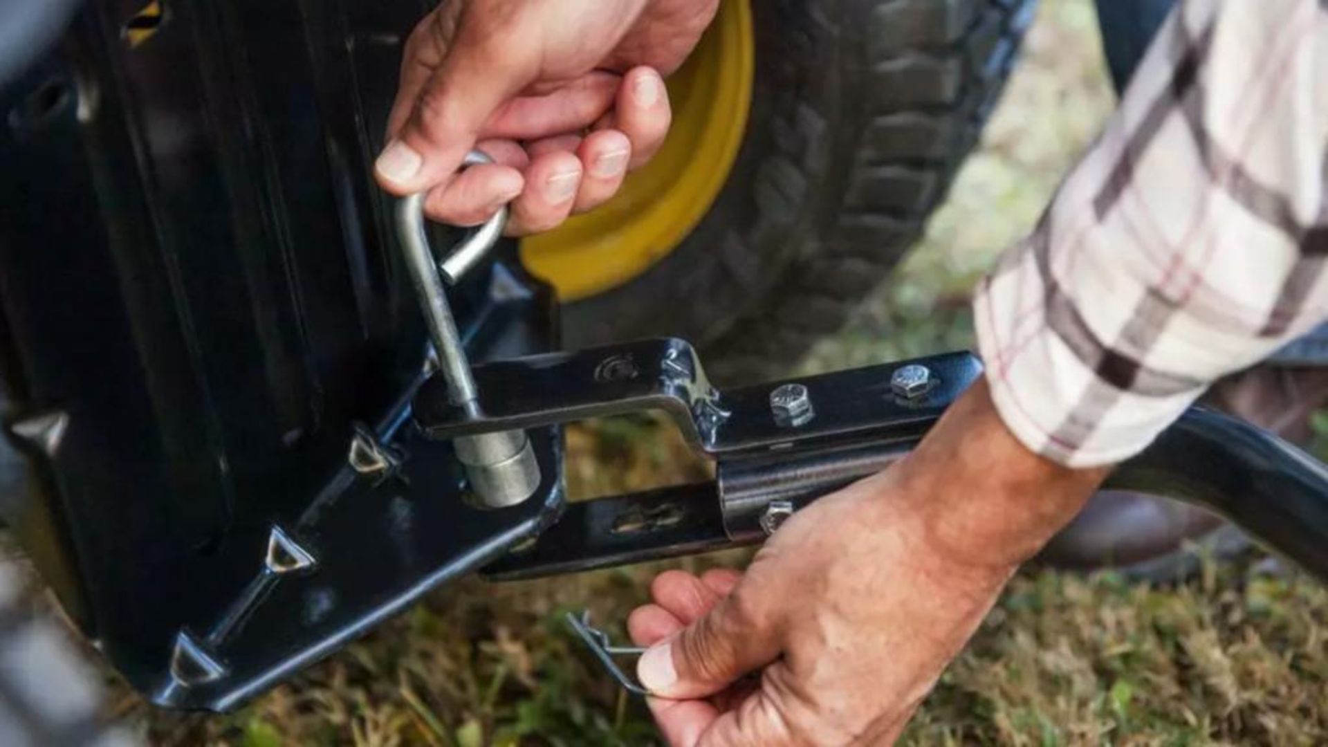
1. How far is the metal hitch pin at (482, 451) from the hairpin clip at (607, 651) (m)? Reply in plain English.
approx 0.096 metres
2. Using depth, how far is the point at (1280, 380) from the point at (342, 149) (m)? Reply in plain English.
Looks like 0.493 metres.
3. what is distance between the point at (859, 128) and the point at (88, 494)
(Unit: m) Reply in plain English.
Straight line: 0.410 metres.
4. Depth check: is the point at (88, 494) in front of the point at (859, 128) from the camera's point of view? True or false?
True
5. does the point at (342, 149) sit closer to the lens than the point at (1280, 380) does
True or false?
True
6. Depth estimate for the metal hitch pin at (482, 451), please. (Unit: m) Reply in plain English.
I'd estimate 0.968 metres.
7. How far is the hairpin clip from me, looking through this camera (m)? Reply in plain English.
It's about 1.004 metres away.
